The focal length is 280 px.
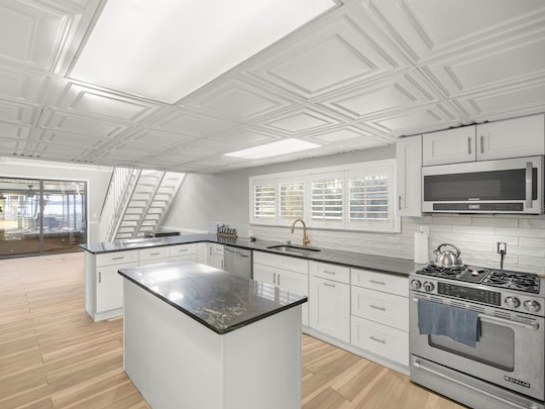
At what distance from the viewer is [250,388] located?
1.59 metres

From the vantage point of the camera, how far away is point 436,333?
2422 mm

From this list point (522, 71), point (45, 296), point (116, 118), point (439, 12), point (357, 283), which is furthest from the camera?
point (45, 296)

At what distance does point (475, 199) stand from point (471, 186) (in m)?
0.12

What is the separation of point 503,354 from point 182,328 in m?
2.35

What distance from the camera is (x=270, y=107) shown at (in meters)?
2.11

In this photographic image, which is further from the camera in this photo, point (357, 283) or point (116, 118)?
point (357, 283)

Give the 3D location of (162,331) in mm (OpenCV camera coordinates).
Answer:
(-786, 908, 1965)

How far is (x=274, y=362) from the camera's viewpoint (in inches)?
67.9

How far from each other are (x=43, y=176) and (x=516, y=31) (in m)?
10.0

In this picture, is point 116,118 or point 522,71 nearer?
point 522,71

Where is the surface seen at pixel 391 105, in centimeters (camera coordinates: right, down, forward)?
(86, -72, 215)

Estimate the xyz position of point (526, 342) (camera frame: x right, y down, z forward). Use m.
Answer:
(1.79, 0.98, 2.12)

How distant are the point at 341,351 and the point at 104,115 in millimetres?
3217

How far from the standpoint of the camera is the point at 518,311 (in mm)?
2132

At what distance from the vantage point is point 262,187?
4952mm

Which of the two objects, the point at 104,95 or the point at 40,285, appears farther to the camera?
the point at 40,285

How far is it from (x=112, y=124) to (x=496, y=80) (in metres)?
2.81

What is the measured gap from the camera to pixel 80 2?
1010mm

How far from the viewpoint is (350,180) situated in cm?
381

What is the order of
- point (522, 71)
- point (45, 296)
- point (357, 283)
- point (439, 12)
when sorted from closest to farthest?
1. point (439, 12)
2. point (522, 71)
3. point (357, 283)
4. point (45, 296)

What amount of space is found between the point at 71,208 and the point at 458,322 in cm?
986

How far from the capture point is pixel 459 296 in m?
2.35
